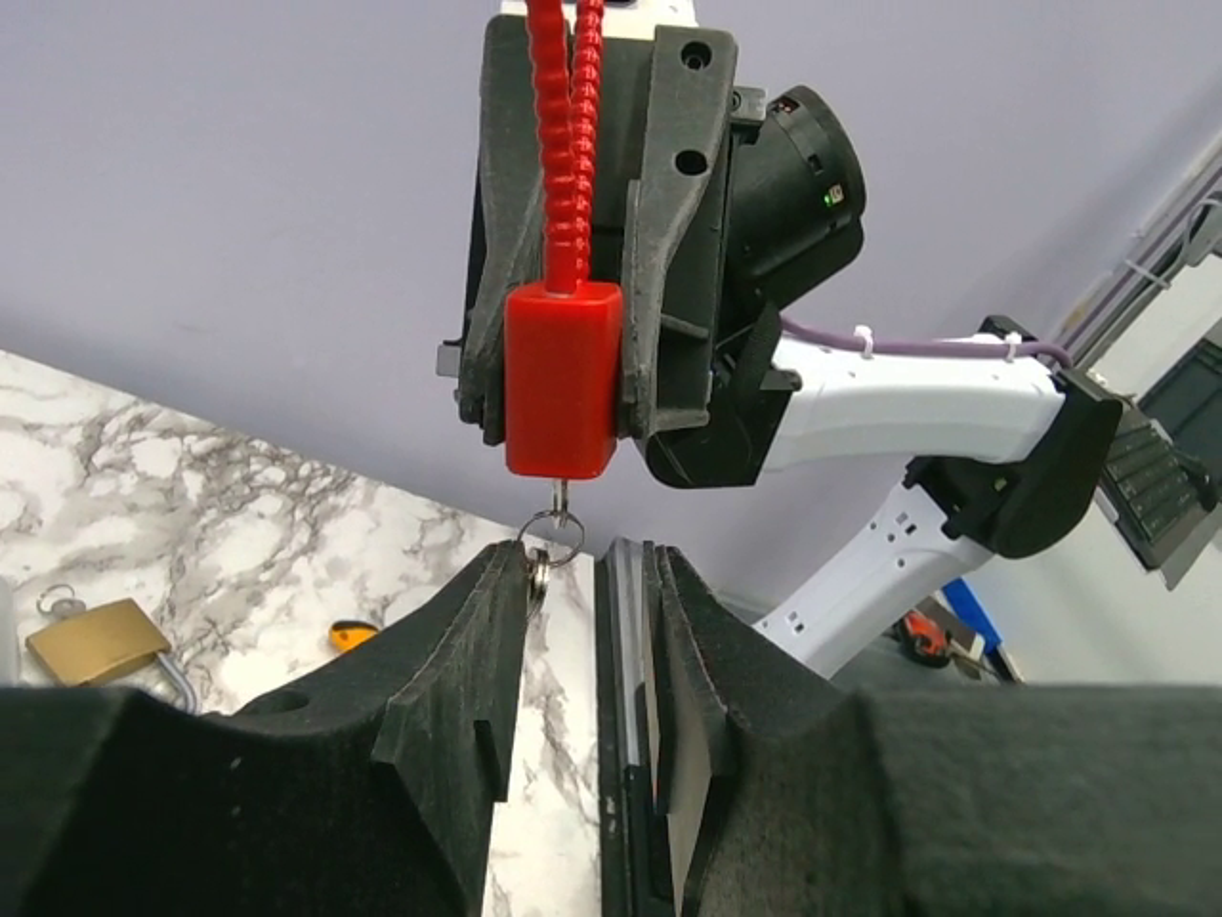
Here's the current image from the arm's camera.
Roughly how long would you say the red block @ x=562, y=339 is (centimetres)?
Roughly 3.1cm at its longest.
Determine the physical width of the red block @ x=562, y=339. In centimetres, please.
1.9cm or so.
Depth to the red block @ x=562, y=339, please. In centimetres, please.
Maybe 12.1cm.
